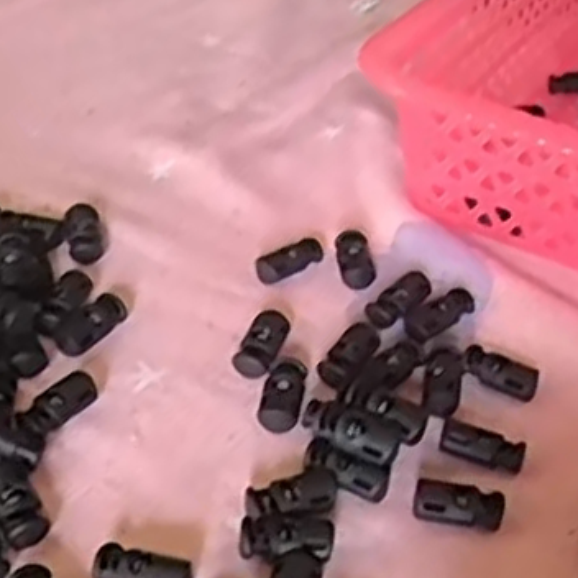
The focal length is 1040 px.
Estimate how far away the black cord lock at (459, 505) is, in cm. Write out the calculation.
Opposite edges: (413, 497), (504, 512)
Real size ≈ 2.8 cm
Size in pixels = √((504 − 413)² + (512 − 497)²) = 92 px
Depth = focal length × real size / size in pixels = 1040 × 2.8 / 92 = 31.7 cm
